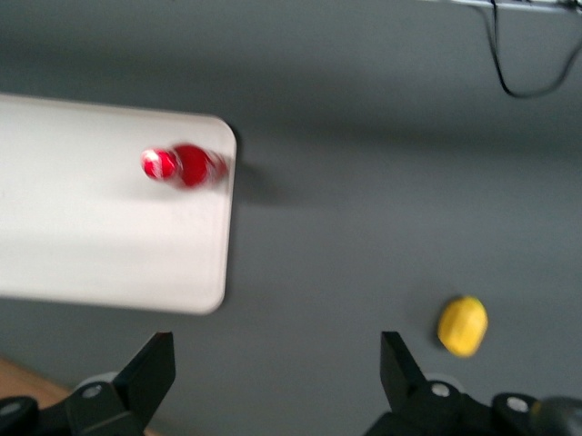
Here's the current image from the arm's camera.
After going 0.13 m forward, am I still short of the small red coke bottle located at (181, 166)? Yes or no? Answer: yes
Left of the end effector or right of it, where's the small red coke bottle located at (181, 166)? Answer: Left, judging by the image.
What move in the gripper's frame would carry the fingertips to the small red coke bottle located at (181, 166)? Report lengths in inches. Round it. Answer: Shift 4 in left, 3 in up and 8 in forward.
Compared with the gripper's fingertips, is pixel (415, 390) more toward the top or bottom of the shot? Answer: Pixel (415, 390) is closer to the bottom edge than the gripper's fingertips.
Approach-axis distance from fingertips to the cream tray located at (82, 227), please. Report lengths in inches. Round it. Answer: About 13 in along the axis.
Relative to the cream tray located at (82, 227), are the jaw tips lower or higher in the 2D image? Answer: The jaw tips are lower in the 2D image.
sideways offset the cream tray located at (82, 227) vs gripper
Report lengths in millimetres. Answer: Something like 289 mm left.
